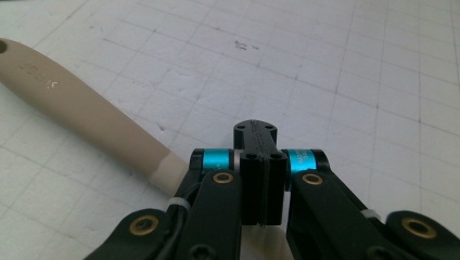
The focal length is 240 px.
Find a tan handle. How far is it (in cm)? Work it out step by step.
Position in the image: (36, 78)
Edges: (75, 133), (100, 96)
Size in the image = sqrt((100 - 75)^2 + (133 - 96)^2) = 45 px
Physical size: about 2.1 cm
Depth = focal length * physical size / size in the image = 240 * 2.1 / 45 = 11.2 cm
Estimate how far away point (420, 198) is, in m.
0.111
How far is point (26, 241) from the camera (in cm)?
9.3
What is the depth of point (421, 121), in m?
0.131
